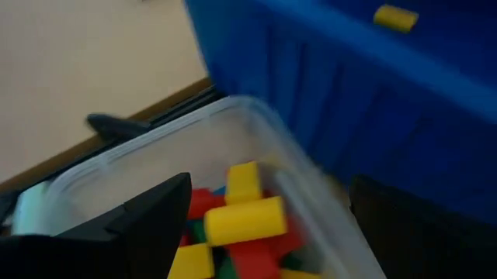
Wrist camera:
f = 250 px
Operator: How far does the TCP still need to travel forward to reach the level of the red plastic block at (254,263) in inches? Return JSON.
Robot: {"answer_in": 2}
Operator: Teleop check — nudging the hand 2 inches forward, would it still be short of the yellow wedge-shaped block at (244,191)? Return JSON.
Robot: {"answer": true}
Operator: Is the yellow wedge-shaped block at (244,191) located at the right of the gripper, in this picture? Return JSON.
Robot: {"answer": false}
Operator: lateral/vertical alignment correction for the red plastic block at (254,263)
Report lengths in inches. Return JSON. Positive means right and down.
Robot: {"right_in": 0, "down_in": 4}
